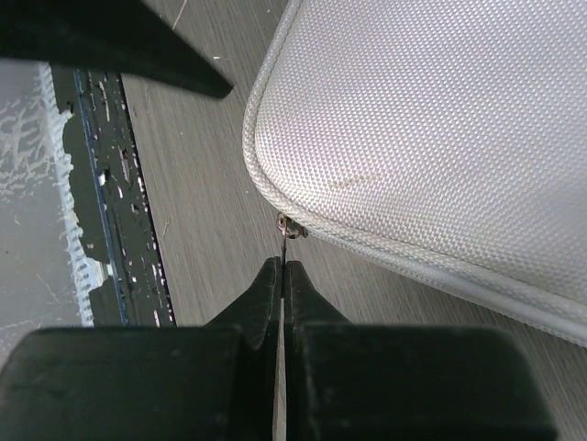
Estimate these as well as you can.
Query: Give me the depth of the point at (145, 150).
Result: 0.345 metres
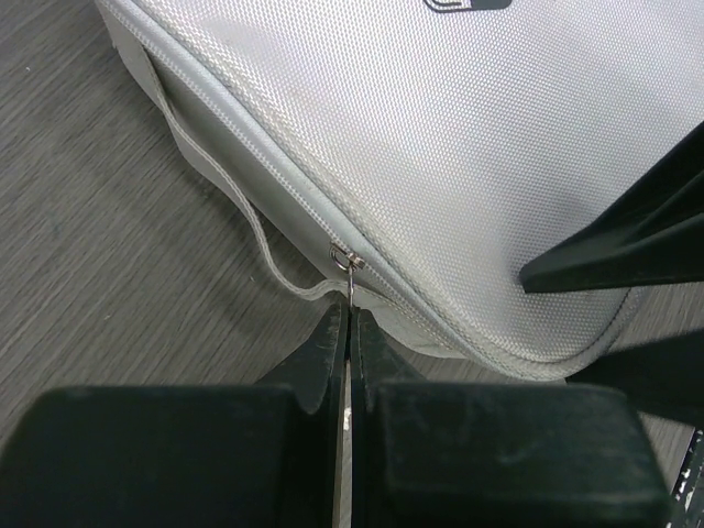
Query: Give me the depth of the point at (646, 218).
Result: 0.123 metres
